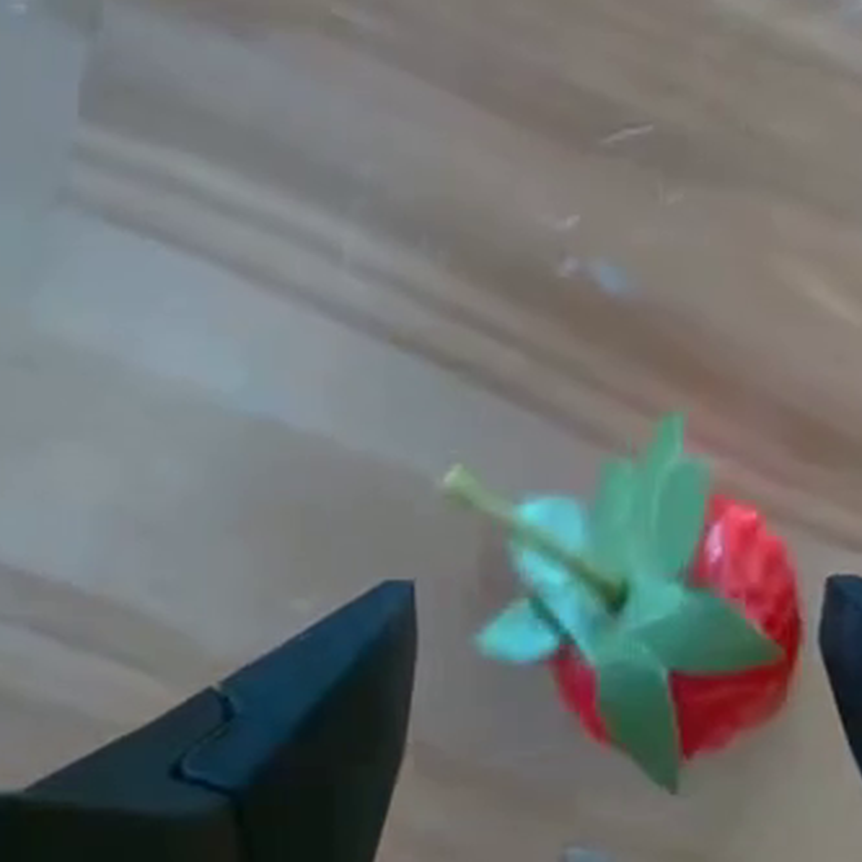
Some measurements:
Prompt: What's the range from the camera to the small red strawberry at (656, 617)? I need it in centimetres. Round it. Spell it out.
Response: ten centimetres

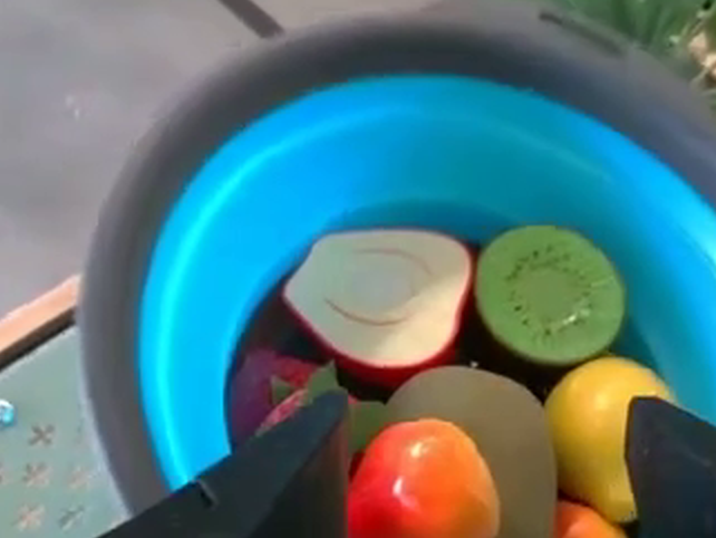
Prompt: What's the range from the camera to the orange-red fruit at (422, 498)? I need it in centimetres. Round it. Spell it out.
Response: fifteen centimetres

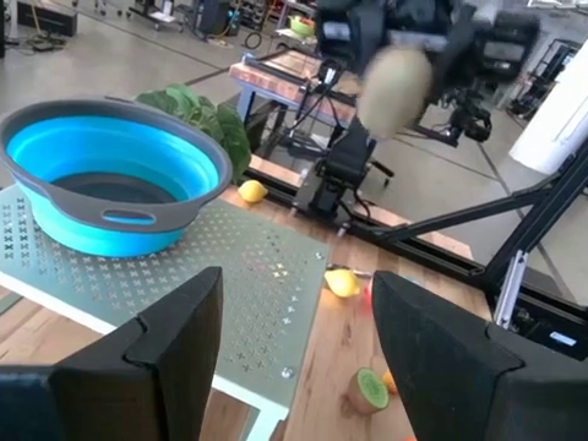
Prompt: What's the range from the camera to the blue bowl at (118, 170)? I need it in centimetres. Round it. Spell it out.
Response: forty-three centimetres

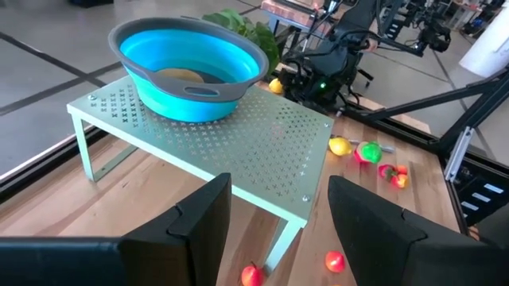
Prompt: What's the range from the camera to the blue bowl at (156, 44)? I need it in centimetres. Round it. Spell it out.
Response: thirty-eight centimetres

